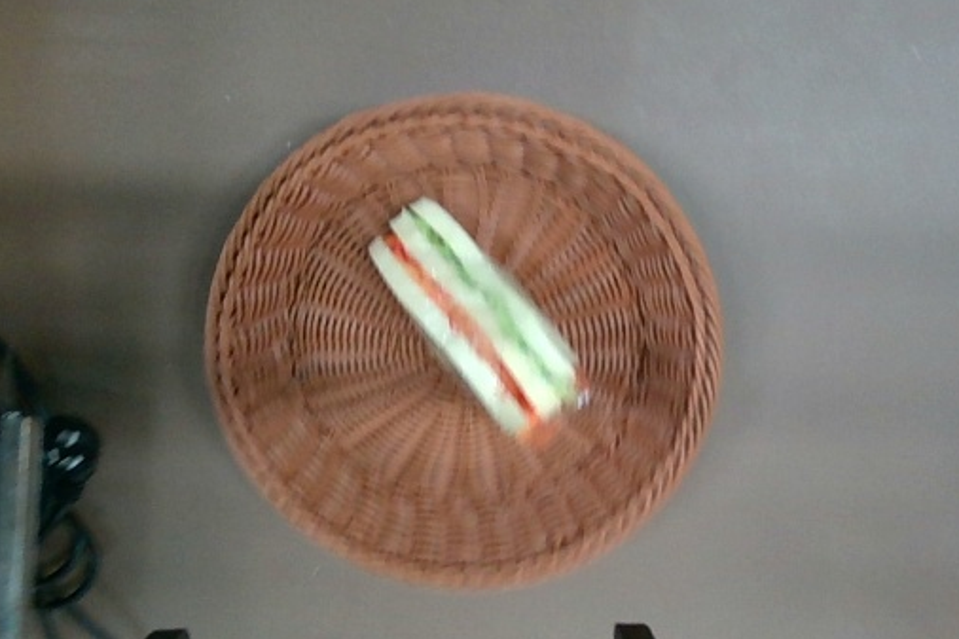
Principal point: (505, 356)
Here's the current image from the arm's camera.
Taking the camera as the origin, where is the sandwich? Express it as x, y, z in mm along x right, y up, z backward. (-15, 19, -374)
